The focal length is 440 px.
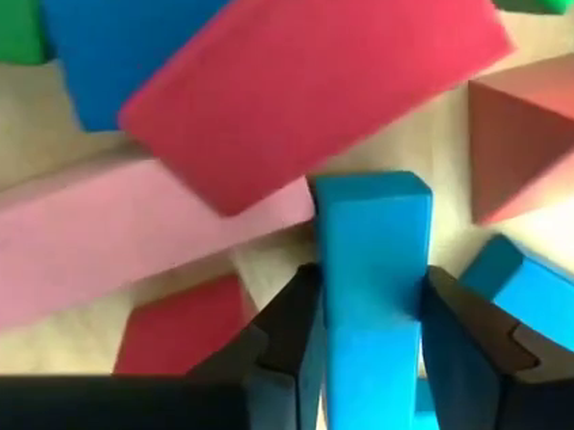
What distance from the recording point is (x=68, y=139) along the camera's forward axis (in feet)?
0.31

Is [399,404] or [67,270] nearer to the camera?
[67,270]

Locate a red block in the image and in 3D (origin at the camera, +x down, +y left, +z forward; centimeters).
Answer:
[314, 76], at (-2.1, -0.4, 6.7)

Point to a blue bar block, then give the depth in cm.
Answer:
[368, 285], 9.7 cm

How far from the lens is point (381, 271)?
0.315ft

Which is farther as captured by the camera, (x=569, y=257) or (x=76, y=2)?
(x=569, y=257)

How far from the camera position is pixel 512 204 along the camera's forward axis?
0.325 feet

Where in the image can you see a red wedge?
[571,130]

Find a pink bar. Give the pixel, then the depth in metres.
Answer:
(98,251), 0.093 metres

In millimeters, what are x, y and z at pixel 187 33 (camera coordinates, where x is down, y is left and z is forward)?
(-31, 17, 75)

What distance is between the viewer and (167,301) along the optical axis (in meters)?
0.11

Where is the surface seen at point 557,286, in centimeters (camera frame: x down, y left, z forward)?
(2.0, -7.5, 11.5)

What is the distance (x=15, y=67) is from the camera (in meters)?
0.09

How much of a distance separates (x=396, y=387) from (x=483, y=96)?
7.5cm

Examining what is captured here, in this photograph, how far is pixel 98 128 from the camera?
8.2cm

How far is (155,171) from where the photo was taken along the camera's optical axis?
0.283 ft

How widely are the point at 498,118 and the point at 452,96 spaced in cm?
1.5

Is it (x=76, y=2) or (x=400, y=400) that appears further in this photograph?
(x=400, y=400)

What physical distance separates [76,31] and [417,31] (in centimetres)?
5.5

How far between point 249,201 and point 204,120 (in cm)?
1.8

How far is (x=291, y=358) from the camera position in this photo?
6.3cm
